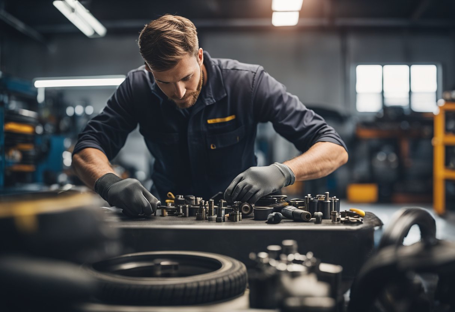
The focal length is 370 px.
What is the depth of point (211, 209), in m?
0.941
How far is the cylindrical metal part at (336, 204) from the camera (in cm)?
92.3
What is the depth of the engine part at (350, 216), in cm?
88.5
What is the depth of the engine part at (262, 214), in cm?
87.7
